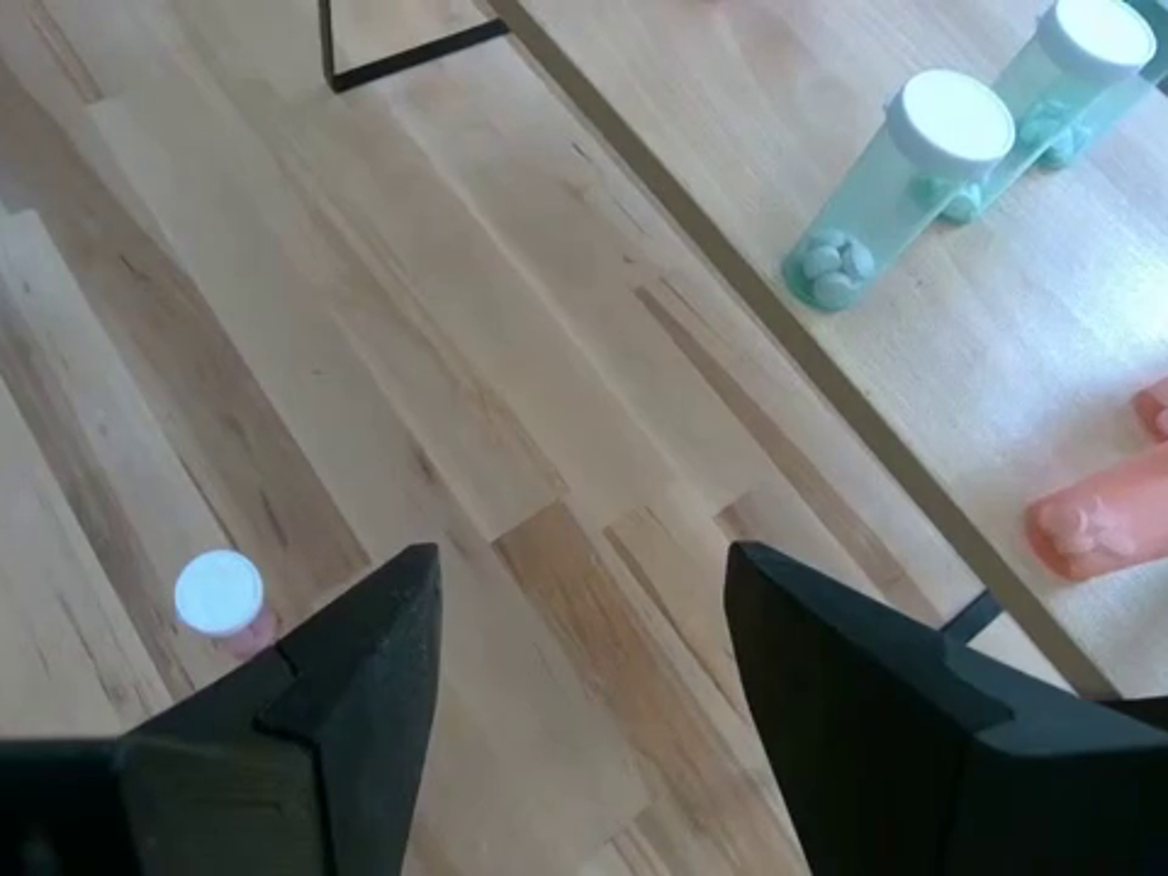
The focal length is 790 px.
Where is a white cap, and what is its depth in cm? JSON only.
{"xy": [947, 113], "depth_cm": 16.6}
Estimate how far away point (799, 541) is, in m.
0.357
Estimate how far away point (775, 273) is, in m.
0.221
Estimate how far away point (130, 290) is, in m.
0.350
